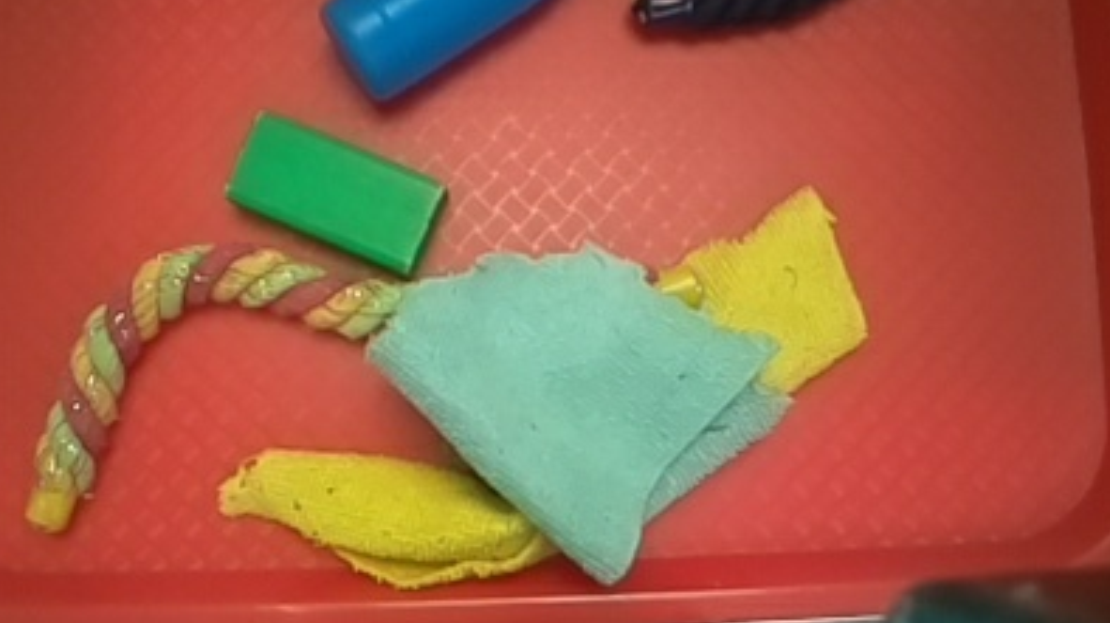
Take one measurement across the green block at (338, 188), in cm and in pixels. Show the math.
True span ≈ 3.1 cm
Opposite edges: (316, 241), (356, 148)
Span in the image = sqrt((356 - 316)^2 + (241 - 148)^2) = 101 px
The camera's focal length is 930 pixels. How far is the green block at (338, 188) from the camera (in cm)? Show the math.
Distance = focal length * true span / span in the image = 930 * 3.1 / 101 = 28.5 cm
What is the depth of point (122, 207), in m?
0.290
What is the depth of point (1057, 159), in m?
0.298
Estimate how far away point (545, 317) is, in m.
0.263
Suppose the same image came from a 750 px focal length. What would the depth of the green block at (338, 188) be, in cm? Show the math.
Distance = focal length * true span / span in the image = 750 * 3.1 / 101 = 23.0 cm
